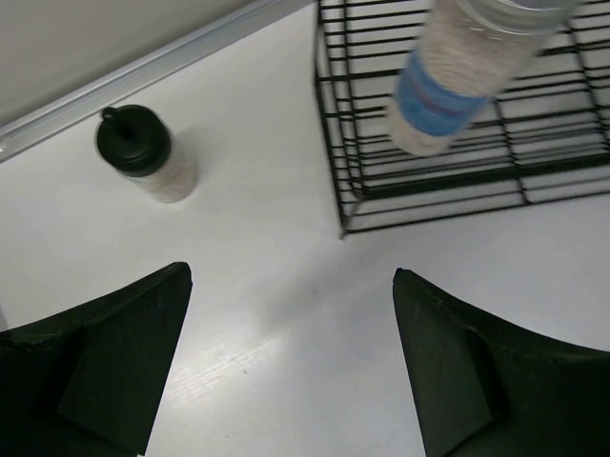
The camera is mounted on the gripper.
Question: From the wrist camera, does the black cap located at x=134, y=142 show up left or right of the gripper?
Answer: left

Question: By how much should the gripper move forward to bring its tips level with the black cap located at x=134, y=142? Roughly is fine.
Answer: 0.18 m

